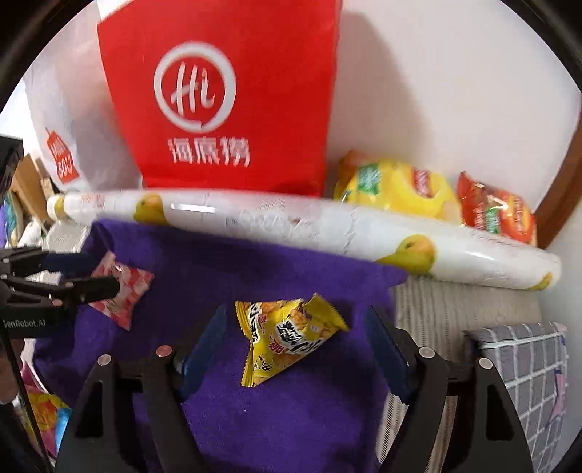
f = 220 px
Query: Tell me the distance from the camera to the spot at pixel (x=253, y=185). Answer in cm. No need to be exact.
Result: 21 centimeters.
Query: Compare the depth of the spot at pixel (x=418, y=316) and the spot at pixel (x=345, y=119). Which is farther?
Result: The spot at pixel (x=345, y=119).
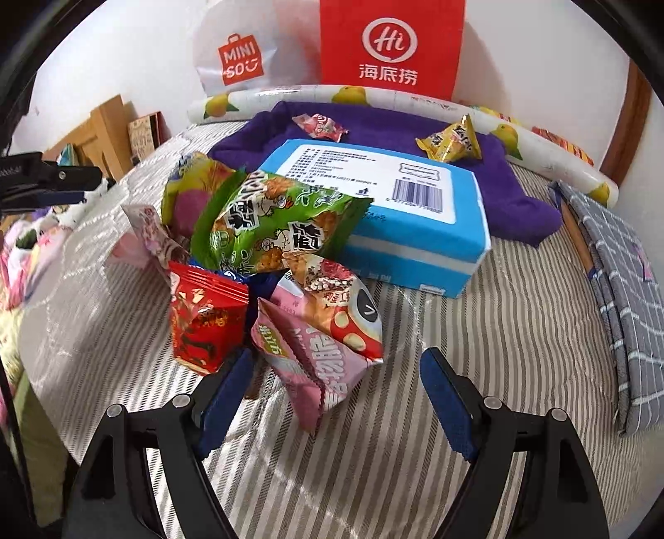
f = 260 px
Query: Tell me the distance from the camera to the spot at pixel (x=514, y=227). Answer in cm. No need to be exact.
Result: 19 centimeters.
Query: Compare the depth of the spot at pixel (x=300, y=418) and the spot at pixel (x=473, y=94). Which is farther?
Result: The spot at pixel (x=473, y=94).
